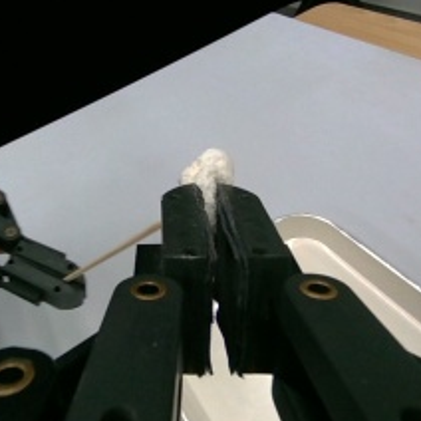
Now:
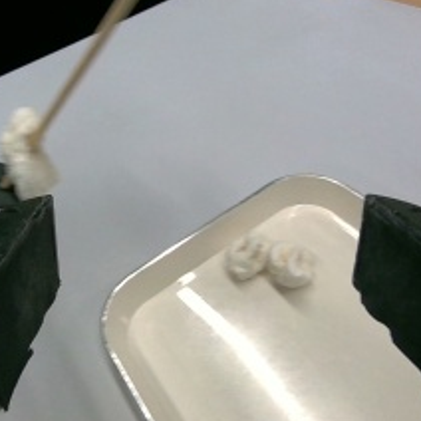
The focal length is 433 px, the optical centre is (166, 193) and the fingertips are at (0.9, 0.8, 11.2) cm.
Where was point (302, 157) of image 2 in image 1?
[305, 198]
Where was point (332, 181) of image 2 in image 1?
[324, 221]
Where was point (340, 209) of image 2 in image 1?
[330, 243]
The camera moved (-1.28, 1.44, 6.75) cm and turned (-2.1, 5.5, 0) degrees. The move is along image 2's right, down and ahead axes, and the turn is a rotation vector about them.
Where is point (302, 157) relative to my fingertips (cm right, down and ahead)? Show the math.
Match in image 1: (305, 198)
Lens distortion: small
Corrected for the turn = (305, 198) rotated by (2.1, -5.5, 0) degrees = (260, 182)
Parallax in x = 260 - 302 = -42 px
Pixels from centre = 260 - 166 = 94 px
Depth = (focal length * move right - pixels from centre * move ahead) / parallax = (433 * (-1.28) - 94 * 6.75) / (-42) = (-554.24 - 634.5) / (-42) = -1188.74 / (-42) = 28.3 cm
Right of the camera = (x - centre x) * depth / focal length = (302 - 166) * 28.3 / 433 = 8.9 cm
Down from the camera = (y - centre y) * depth / focal length = (157 - 193) * 28.3 / 433 = -2.4 cm
From the fingertips = (right, down, depth) - fingertips = (8.9, -2.4, 28.3) - (0.9, 0.8, 11.2) = (8.0, -3.2, 17.1) cm
Between the fingers? no
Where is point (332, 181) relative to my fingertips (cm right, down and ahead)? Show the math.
Match in image 1: (324, 221)
Lens distortion: small
Corrected for the turn = (324, 221) rotated by (2.1, -5.5, 0) degrees = (278, 204)
Parallax in x = 278 - 332 = -54 px
Pixels from centre = 278 - 166 = 112 px
Depth = (focal length * move right - pixels from centre * move ahead) / parallax = (433 * (-1.28) - 112 * 6.75) / (-54) = (-554.24 - 756) / (-54) = -1310.24 / (-54) = 24.3 cm
Right of the camera = (x - centre x) * depth / focal length = (332 - 166) * 24.3 / 433 = 9.3 cm
Down from the camera = (y - centre y) * depth / focal length = (181 - 193) * 24.3 / 433 = -0.7 cm
From the fingertips = (right, down, depth) - fingertips = (9.3, -0.7, 24.3) - (0.9, 0.8, 11.2) = (8.4, -1.5, 13.1) cm
Between the fingers? no
